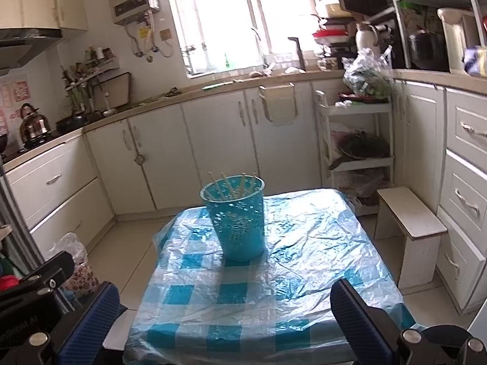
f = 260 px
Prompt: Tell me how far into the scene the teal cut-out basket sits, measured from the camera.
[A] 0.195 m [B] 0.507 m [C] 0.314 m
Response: [B]

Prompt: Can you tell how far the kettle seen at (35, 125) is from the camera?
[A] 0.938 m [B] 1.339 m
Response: [B]

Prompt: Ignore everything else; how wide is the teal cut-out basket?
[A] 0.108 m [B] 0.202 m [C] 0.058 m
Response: [A]

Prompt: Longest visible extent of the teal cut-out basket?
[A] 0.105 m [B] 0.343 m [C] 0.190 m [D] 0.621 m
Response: [C]

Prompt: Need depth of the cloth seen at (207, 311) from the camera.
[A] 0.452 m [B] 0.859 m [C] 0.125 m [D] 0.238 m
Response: [A]

